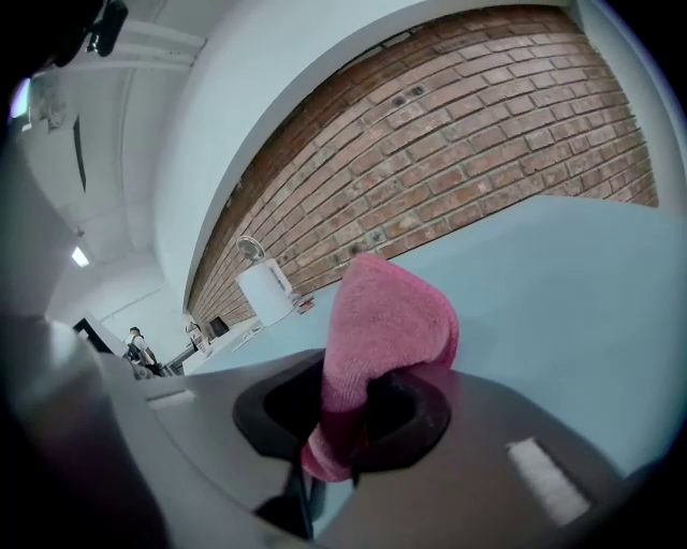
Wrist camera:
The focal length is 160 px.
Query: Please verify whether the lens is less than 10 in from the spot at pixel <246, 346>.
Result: no
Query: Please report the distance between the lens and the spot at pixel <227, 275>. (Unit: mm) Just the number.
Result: 1076
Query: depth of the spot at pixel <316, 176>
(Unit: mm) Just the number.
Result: 540
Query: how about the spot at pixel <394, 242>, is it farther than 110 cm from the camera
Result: no
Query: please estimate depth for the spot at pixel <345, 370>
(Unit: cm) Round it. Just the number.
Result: 7
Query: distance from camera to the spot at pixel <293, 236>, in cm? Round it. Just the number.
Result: 68
